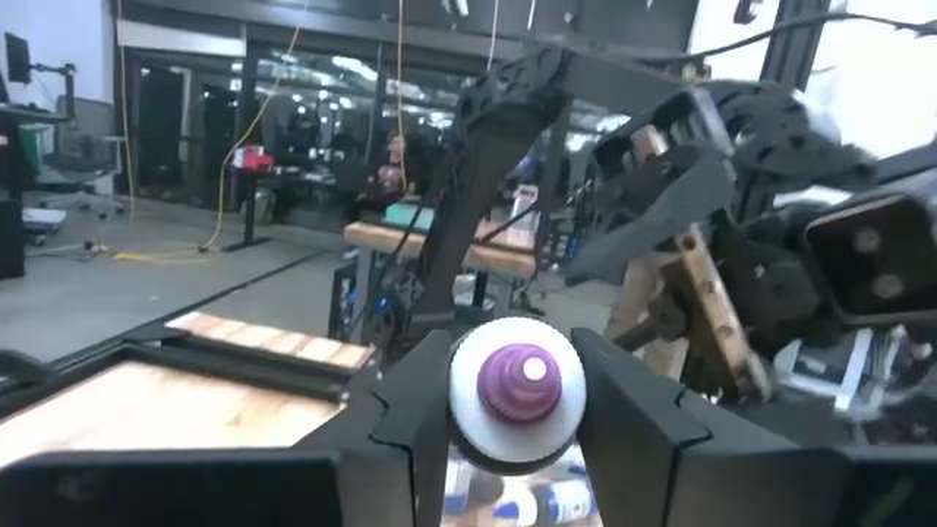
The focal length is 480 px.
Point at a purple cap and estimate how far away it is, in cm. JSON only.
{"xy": [519, 375], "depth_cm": 8.3}
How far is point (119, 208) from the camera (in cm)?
465.0
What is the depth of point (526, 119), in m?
0.445
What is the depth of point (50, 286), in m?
2.908
